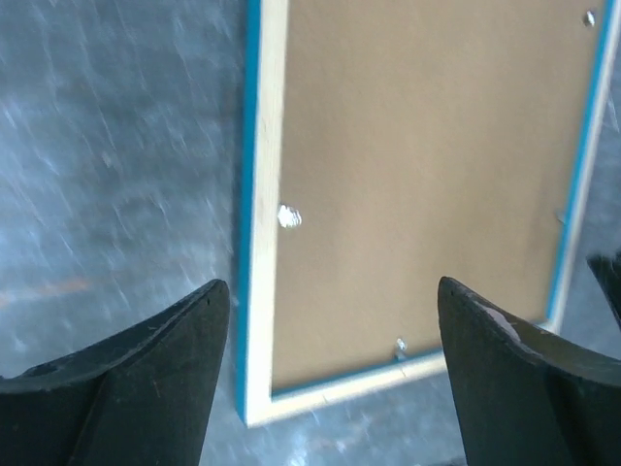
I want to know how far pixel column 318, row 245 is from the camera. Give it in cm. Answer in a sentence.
The camera sees pixel column 318, row 245 at a depth of 27.7 centimetres.
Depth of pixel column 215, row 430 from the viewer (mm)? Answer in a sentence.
In camera coordinates, pixel column 215, row 430 has a depth of 273 millimetres.
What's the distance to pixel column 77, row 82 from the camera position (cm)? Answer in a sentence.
From the viewpoint of this photo, pixel column 77, row 82 is 19.7 centimetres away.
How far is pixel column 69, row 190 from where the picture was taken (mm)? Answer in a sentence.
From the viewpoint of this photo, pixel column 69, row 190 is 205 millimetres away.
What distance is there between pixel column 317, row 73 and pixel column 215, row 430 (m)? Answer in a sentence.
The estimated distance from pixel column 215, row 430 to pixel column 317, row 73 is 0.233 metres.
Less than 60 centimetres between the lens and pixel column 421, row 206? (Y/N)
Y
